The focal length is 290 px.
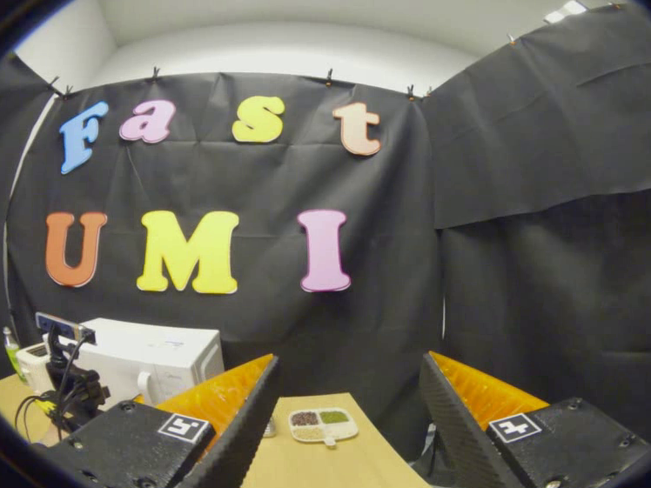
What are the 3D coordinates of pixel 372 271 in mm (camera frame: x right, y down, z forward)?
(161, 109, 949)

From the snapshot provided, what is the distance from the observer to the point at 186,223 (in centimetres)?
83.1

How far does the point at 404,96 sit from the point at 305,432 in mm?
1465

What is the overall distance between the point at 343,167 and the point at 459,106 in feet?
1.761

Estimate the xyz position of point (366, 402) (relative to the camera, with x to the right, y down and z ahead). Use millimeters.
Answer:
(144, 665, 873)

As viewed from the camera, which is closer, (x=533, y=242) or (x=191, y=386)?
(x=191, y=386)

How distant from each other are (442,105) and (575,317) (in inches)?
39.45

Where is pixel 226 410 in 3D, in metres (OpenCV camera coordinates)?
(-0.042, 0.077, 0.091)

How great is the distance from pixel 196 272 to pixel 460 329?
0.913 metres

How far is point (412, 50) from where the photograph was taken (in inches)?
54.68

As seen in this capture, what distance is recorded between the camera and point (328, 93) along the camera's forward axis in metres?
1.021

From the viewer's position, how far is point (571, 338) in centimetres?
45.5

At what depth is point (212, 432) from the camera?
7.0 cm

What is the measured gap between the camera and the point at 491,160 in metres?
0.735

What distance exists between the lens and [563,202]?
0.501 m

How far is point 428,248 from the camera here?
3.204 ft

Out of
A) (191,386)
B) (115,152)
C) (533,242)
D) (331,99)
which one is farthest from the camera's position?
(331,99)

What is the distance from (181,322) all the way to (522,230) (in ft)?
3.498

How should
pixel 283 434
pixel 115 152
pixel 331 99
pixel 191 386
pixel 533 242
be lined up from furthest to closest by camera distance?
pixel 331 99, pixel 115 152, pixel 533 242, pixel 283 434, pixel 191 386

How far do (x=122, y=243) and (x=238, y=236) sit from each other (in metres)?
0.416

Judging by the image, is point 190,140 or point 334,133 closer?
point 190,140

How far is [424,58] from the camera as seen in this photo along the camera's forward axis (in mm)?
1377

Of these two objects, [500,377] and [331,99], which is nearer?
[500,377]
